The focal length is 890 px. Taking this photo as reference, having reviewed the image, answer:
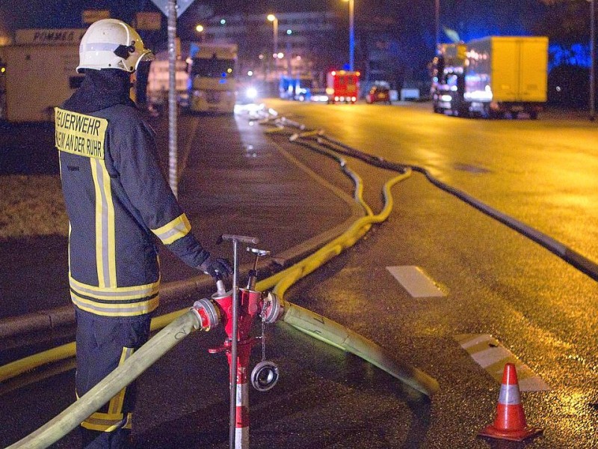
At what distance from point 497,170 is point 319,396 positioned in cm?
1412

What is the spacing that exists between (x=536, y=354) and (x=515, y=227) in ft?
18.0

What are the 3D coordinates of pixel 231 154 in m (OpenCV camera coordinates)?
(-1.75, -1.81, 23.11)

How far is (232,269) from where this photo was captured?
12.4 feet

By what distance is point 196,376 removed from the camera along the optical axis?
5.86 meters

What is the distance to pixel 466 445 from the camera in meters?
4.75

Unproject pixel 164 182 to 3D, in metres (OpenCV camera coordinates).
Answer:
(-0.57, -0.18, 3.81)

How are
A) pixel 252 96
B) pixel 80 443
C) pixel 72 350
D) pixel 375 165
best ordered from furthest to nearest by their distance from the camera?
1. pixel 252 96
2. pixel 375 165
3. pixel 72 350
4. pixel 80 443

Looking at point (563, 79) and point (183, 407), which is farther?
point (563, 79)

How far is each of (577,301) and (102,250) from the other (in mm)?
5356

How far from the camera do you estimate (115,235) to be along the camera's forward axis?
12.5 ft

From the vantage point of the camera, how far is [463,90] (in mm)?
46281

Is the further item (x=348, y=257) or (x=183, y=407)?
(x=348, y=257)

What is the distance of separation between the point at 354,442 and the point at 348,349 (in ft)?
1.81

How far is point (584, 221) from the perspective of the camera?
12094 mm

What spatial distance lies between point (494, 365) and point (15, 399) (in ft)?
10.3

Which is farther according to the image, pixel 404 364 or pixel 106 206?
pixel 404 364

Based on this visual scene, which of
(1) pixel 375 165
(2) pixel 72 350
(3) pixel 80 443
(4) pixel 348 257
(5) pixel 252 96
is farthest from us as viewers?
(5) pixel 252 96

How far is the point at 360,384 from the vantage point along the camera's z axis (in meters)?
5.73

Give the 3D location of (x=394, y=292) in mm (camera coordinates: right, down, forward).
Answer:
(904, 642, 8461)

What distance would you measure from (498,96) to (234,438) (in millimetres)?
40409

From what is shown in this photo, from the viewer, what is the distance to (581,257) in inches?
373

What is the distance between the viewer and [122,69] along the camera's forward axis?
3.87 m
